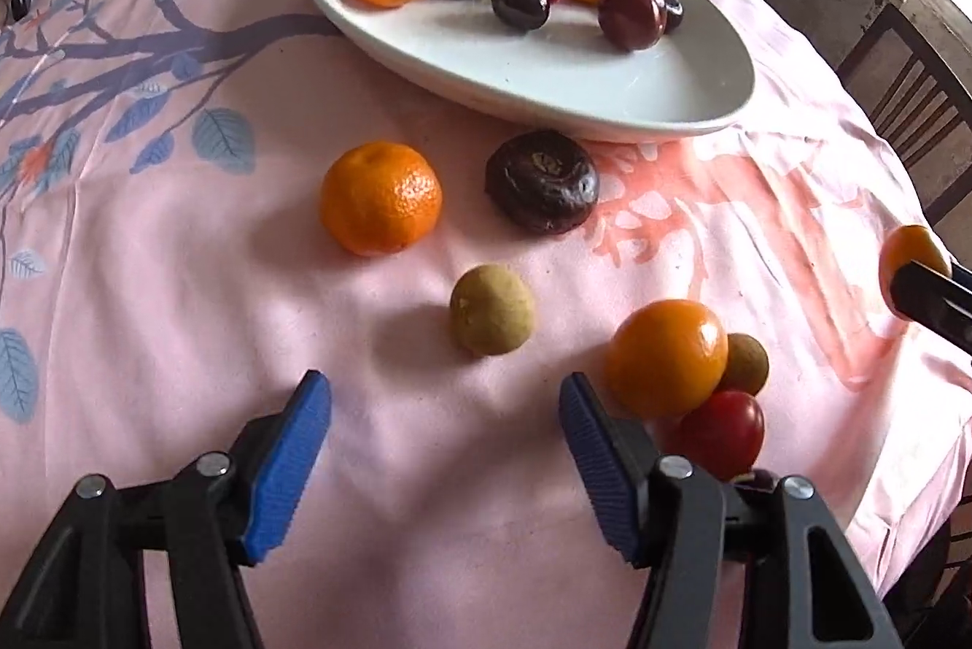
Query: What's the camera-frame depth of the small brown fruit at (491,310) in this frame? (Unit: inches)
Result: 4.7in
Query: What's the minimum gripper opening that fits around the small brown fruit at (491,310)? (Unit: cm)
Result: 2.4cm
